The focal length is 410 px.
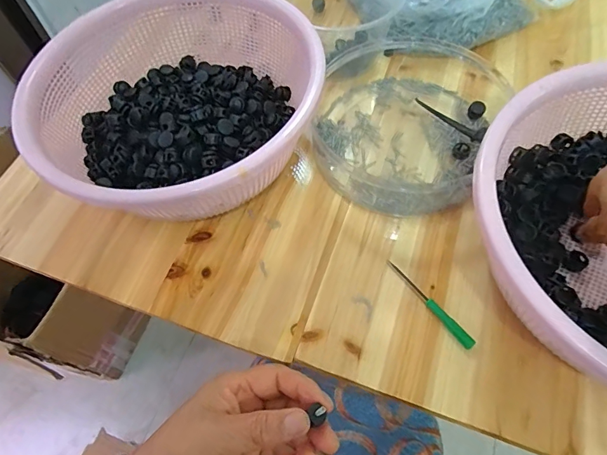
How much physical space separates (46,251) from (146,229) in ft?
0.341

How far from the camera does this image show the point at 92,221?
0.427m

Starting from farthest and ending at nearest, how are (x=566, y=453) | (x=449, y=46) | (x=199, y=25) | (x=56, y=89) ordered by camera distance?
(x=199, y=25) > (x=449, y=46) > (x=56, y=89) > (x=566, y=453)

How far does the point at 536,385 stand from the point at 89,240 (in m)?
0.427

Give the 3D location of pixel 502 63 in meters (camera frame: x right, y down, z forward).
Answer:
(0.245, -0.201, 0.502)

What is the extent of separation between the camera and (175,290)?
0.383m

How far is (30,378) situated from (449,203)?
3.959ft

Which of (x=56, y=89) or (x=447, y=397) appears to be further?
(x=56, y=89)

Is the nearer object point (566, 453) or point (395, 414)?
point (566, 453)

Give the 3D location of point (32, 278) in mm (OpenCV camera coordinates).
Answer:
(-789, 149, 1192)

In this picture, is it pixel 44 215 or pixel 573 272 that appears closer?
pixel 573 272

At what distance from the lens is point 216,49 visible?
1.814ft

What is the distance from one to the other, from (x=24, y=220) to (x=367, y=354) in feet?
1.254

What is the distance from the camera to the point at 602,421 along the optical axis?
1.003 feet

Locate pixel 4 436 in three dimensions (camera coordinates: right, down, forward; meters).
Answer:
(-0.788, 0.549, 1.076)

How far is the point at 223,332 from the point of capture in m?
0.359

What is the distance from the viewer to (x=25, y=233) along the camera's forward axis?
43.1 cm

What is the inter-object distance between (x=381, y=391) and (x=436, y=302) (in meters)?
0.089

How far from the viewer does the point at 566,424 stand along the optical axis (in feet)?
0.996

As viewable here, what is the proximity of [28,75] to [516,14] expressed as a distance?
555 mm

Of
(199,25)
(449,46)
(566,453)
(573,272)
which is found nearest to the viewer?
(566,453)

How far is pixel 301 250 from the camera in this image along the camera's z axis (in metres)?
0.392

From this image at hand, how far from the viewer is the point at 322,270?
1.247ft
